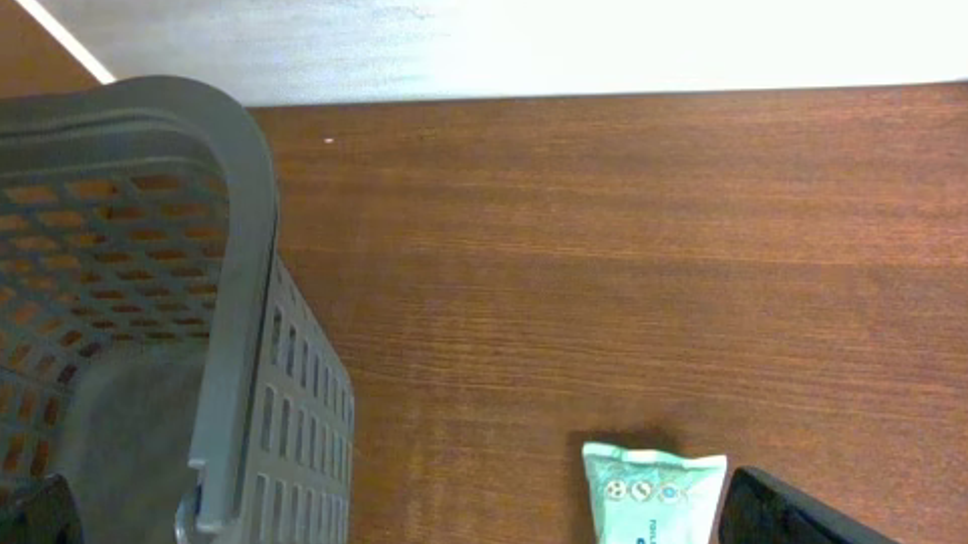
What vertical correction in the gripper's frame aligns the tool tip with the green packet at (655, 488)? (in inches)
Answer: 8.6 inches down
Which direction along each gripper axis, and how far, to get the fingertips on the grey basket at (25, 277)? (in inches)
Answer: 9.7 inches left; 4.4 inches down; 12.0 inches forward
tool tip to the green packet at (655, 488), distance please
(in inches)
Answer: 13.8 inches
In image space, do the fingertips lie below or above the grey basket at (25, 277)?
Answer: below
